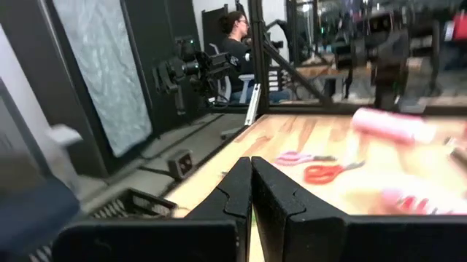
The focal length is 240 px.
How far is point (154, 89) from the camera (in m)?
2.869
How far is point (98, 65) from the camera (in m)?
2.088
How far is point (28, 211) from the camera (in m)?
0.983
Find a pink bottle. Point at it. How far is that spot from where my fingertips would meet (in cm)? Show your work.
Where the fingertips would meet: at (255, 170), depth: about 10.9 cm
Pink bottle: at (404, 128), depth: about 49.1 cm
Ahead = object depth - fingertip depth = 49.1 - 10.9 = 38.2 cm
Right of the fingertips: about 34.8 cm
Down from the fingertips: about -2.1 cm
Straight-line distance = sqrt(ahead^2 + right^2 + down^2) = sqrt(38.2^2 + 34.8^2 + (-2.1)^2) = 51.7 cm
